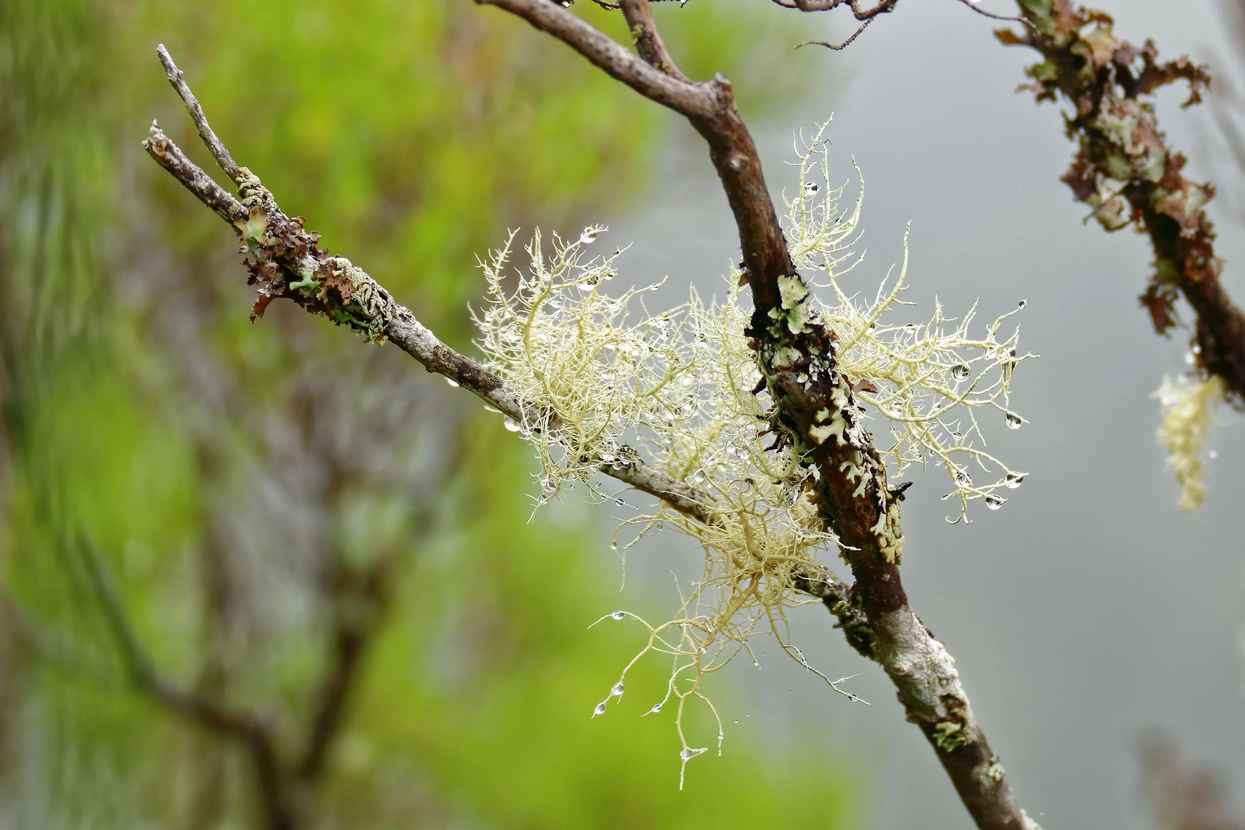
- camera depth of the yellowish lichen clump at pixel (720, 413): 214mm
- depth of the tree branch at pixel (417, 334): 194mm
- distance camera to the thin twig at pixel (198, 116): 172mm
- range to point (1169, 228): 187mm
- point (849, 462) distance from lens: 185mm
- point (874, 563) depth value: 195mm
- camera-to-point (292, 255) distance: 182mm
